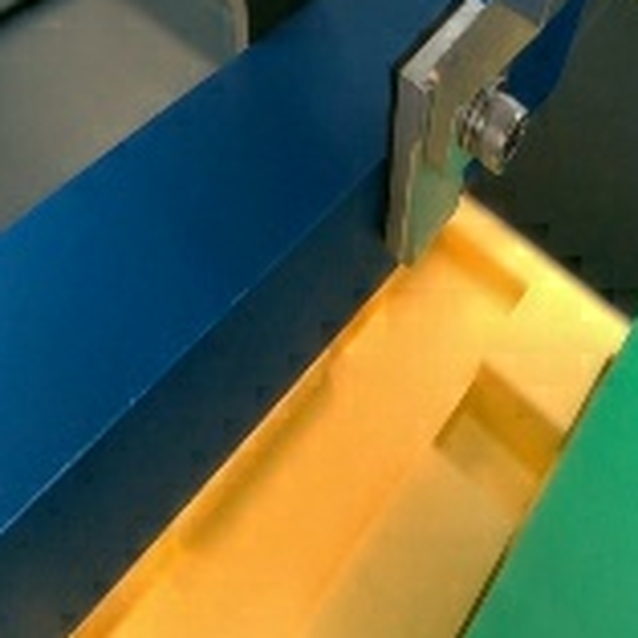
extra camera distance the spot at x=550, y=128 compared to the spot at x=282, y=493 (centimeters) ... 9.3
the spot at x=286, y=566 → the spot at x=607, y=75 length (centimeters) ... 20.5
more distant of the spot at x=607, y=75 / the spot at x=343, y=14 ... spot at x=607, y=75
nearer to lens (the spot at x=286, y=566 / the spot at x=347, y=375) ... spot at x=286, y=566
